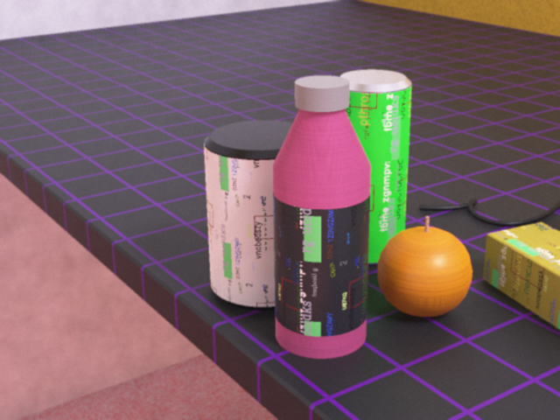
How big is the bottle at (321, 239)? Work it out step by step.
Physical size ≈ 16.4 cm
Opposite edges: (321, 75), (321, 358)
Apparent size = 358 - 75 = 283 px
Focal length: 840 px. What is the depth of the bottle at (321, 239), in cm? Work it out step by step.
Distance from the camera = focal length · physical size / apparent size = 840 · 16.4 / 283 = 48.7 cm
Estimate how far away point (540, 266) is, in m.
0.529
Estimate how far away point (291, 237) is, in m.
0.474
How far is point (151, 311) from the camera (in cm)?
180.8
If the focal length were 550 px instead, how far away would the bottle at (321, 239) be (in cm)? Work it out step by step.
Distance from the camera = focal length · physical size / apparent size = 550 · 16.4 / 283 = 31.9 cm
